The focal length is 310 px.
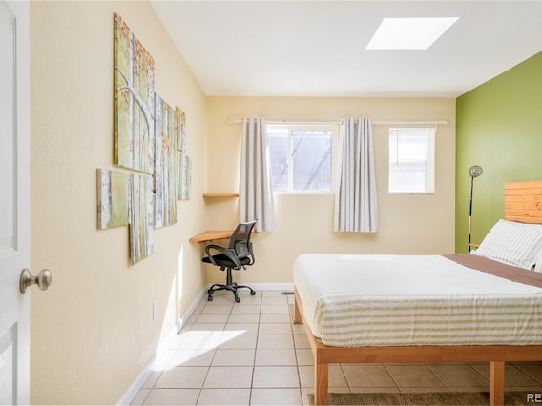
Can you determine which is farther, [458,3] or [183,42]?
[183,42]

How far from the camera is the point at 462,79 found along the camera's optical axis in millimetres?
3525

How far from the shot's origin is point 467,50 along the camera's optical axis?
284cm

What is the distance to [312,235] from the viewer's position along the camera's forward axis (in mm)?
4265

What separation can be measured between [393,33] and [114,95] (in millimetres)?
2293

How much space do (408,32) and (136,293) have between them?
9.74ft

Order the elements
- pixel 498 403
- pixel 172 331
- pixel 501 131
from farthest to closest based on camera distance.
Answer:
pixel 501 131 > pixel 172 331 > pixel 498 403

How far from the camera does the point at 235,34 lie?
2636mm

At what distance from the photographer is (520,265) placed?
2.38 m

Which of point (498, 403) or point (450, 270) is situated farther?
point (450, 270)

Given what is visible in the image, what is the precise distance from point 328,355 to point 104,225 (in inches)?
55.3

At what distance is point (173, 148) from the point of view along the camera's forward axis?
2812 mm

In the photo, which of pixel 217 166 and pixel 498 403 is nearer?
pixel 498 403

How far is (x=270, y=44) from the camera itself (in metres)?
2.78

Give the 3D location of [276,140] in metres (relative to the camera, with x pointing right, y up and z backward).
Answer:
(0.08, 0.87, -4.33)

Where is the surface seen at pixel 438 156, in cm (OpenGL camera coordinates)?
(233, 64, -421)

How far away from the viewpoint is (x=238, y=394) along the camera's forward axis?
1.99 meters

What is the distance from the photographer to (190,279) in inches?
134

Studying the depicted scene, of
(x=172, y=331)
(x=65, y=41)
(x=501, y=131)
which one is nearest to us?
(x=65, y=41)

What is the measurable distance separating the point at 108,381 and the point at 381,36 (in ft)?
10.4

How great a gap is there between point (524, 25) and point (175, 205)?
10.7 feet

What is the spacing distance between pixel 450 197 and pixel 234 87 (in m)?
3.28

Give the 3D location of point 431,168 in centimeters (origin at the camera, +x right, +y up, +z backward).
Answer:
(226, 49, -425)
